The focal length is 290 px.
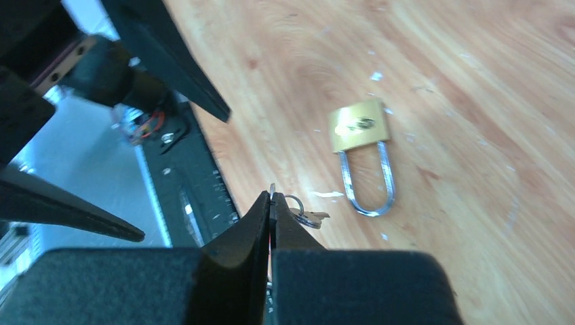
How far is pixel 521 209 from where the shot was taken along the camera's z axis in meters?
0.232

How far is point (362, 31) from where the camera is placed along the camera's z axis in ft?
1.073

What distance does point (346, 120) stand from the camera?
0.301 metres

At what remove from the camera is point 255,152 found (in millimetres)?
372

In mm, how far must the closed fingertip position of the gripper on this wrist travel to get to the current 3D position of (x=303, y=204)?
182

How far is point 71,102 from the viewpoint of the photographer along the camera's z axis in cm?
64.7

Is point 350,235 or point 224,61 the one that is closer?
point 350,235

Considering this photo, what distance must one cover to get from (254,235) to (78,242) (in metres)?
0.591

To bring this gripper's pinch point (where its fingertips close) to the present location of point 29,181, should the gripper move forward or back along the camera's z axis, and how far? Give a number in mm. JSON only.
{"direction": "back", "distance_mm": 35}

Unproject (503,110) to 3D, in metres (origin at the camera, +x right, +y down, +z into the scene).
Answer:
(0.188, -0.043, 0.249)

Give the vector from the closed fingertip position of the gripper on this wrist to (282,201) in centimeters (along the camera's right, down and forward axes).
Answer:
(0.5, -0.2, -2.2)

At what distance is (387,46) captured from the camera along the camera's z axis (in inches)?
12.20

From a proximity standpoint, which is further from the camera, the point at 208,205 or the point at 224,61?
the point at 224,61

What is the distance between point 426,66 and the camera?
286 mm

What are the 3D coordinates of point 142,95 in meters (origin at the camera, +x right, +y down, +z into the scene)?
(-0.213, -0.097, 0.435)

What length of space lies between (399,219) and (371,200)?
3.2 cm

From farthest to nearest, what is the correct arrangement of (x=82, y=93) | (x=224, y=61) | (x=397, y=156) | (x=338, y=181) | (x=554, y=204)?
(x=224, y=61) > (x=82, y=93) > (x=338, y=181) > (x=397, y=156) > (x=554, y=204)

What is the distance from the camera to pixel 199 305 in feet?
0.116

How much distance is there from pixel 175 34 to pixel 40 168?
2.412 ft

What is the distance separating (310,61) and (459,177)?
207mm

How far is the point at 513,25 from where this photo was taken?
0.838 ft

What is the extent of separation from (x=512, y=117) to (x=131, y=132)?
53.1cm

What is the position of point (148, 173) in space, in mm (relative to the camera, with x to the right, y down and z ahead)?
(-219, 21, 466)

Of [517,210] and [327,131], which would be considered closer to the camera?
[517,210]

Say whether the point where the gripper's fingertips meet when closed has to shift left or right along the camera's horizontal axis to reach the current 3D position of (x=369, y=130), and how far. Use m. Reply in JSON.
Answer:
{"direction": "right", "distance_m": 0.090}

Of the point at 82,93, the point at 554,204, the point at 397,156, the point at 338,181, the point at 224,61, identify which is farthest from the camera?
the point at 224,61

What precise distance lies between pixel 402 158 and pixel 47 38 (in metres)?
0.276
